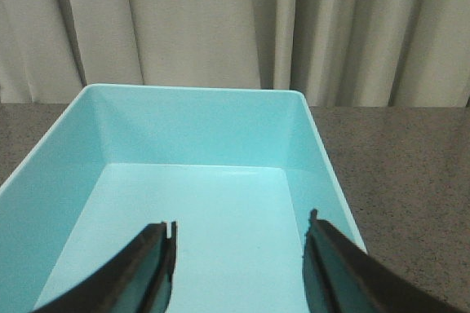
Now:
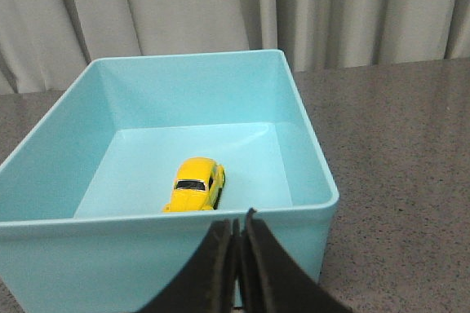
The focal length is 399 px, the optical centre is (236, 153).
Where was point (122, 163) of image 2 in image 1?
[110, 207]
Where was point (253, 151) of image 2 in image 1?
[261, 204]
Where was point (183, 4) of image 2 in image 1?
[193, 24]
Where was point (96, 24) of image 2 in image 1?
[95, 38]
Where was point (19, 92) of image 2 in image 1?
[2, 102]
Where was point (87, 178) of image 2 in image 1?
[67, 227]
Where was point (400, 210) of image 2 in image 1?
hidden
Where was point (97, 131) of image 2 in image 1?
[84, 168]
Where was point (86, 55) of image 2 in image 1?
[80, 70]
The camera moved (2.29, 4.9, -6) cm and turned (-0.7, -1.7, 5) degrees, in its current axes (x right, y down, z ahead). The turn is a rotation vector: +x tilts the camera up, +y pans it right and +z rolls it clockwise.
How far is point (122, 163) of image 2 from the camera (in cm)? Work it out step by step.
Same point in image 1: (110, 207)
Lens distortion: small
Corrected for the turn = (110, 207) rotated by (0.7, 1.7, -5) degrees = (128, 212)
Shift in y = 212 - 163 = 49 px
Pixels from centre = 212 - 153 = 59 px
Depth = (focal length * move down - pixels from centre * move ahead) / shift = (399 * 4.9 - 59 * (-6)) / 49 = (1955.1 - (-354)) / 49 = 2309.1 / 49 = 47.1 cm
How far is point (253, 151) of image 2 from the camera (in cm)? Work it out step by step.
Same point in image 1: (261, 204)
Lens distortion: small
Corrected for the turn = (261, 204) rotated by (0.7, 1.7, -5) degrees = (277, 196)
Shift in y = 196 - 151 = 45 px
Pixels from centre = 196 - 153 = 43 px
Depth = (focal length * move down - pixels from centre * move ahead) / shift = (399 * 4.9 - 43 * (-6)) / 45 = (1955.1 - (-258)) / 45 = 2213.1 / 45 = 49.2 cm
